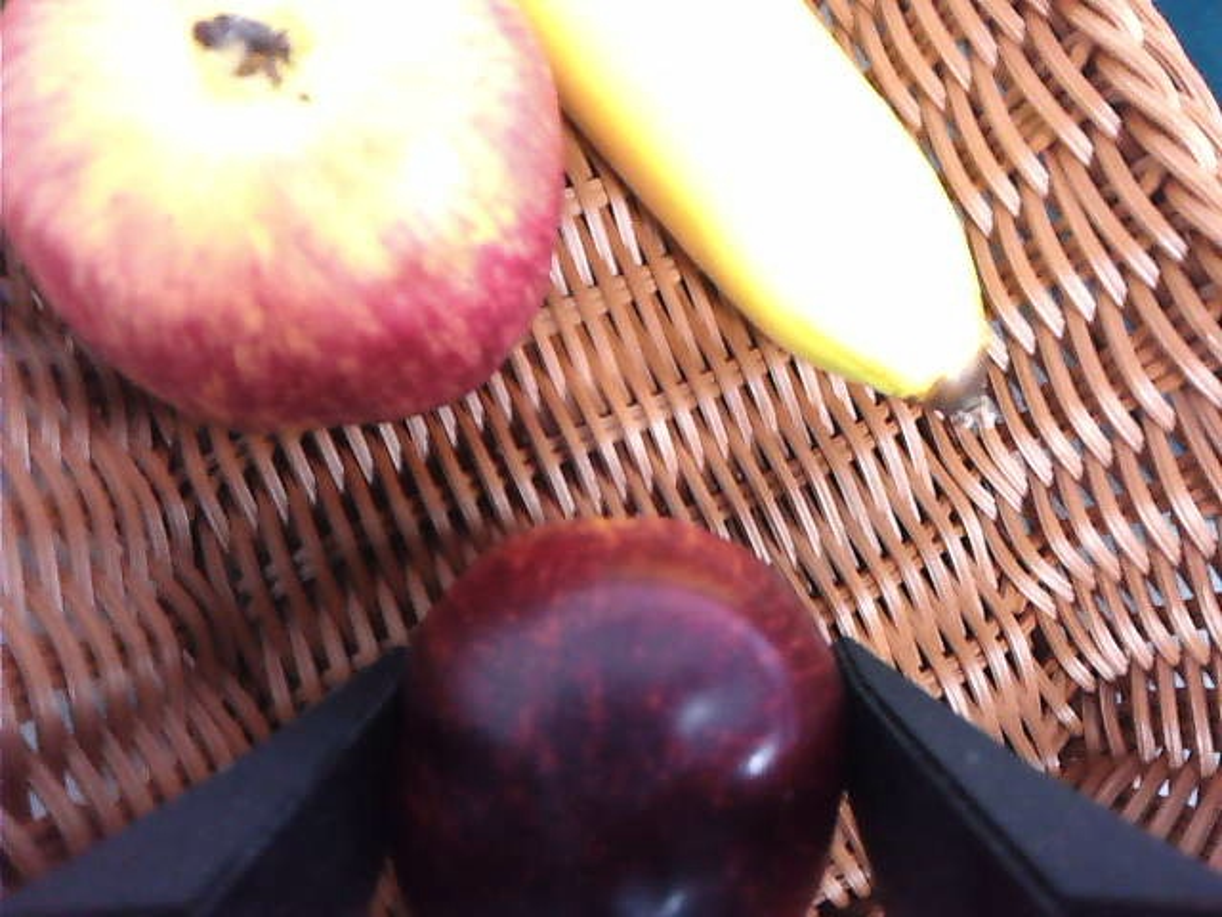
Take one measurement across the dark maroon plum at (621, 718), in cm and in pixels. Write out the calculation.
Physical span ≈ 5.0 cm
Opposite edges: (405, 718), (841, 718)
Apparent span = 841 - 405 = 436 px
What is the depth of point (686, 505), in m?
0.161
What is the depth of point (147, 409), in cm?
14.7
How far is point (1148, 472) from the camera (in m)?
0.139
